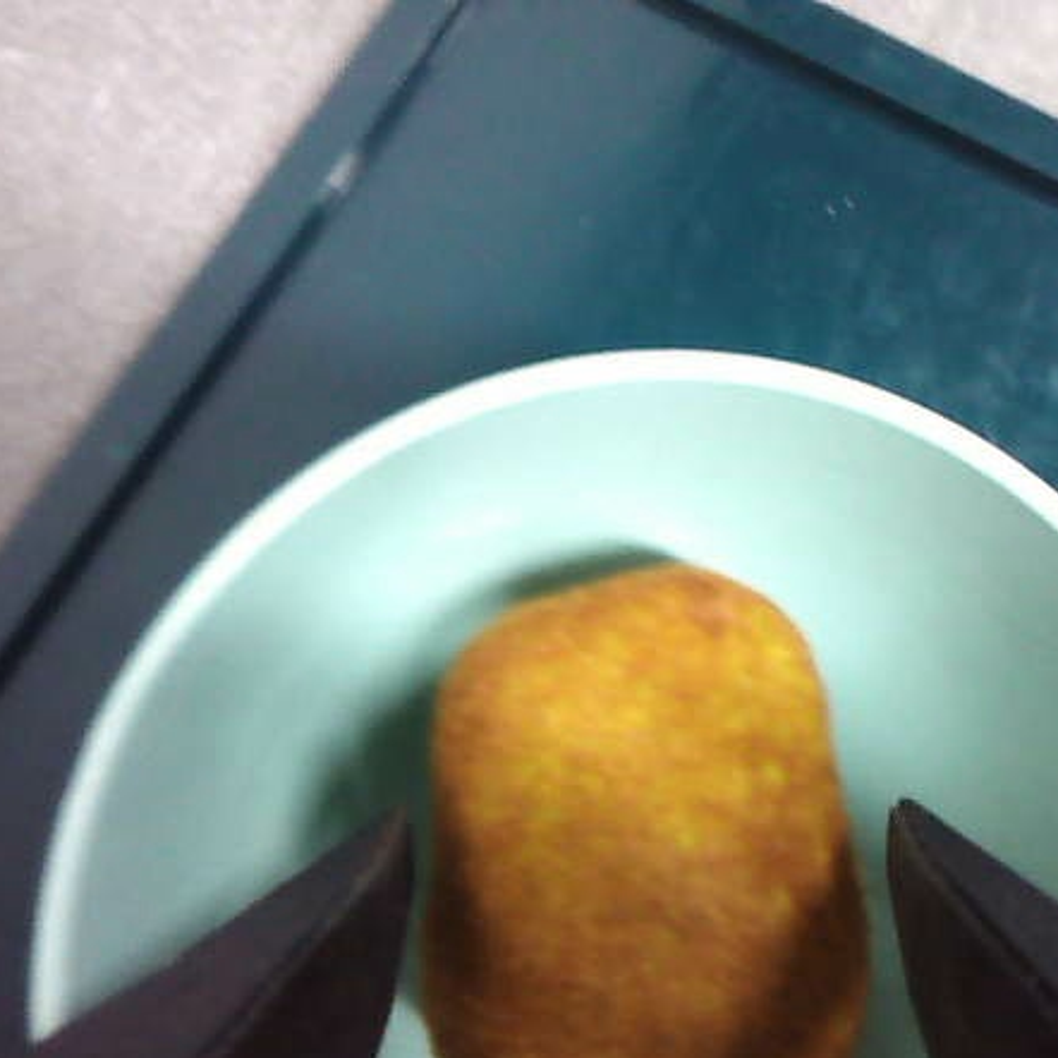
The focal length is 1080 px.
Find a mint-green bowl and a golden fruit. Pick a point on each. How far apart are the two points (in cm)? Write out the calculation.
Mint-green bowl: pixel (1018, 621), depth ~ 13.2 cm
Golden fruit: pixel (642, 848), depth ~ 11.7 cm
Offset across the image ~ 5.1 cm
Depth offset = 13.2 - 11.7 = 1.5 cm
Total distance = sqrt(offset across the image**2 + depth offset**2) = sqrt(5.1**2 + 1.5**2) = 5.3 cm
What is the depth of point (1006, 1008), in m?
0.090
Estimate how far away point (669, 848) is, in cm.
11.7
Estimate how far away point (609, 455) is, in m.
0.132
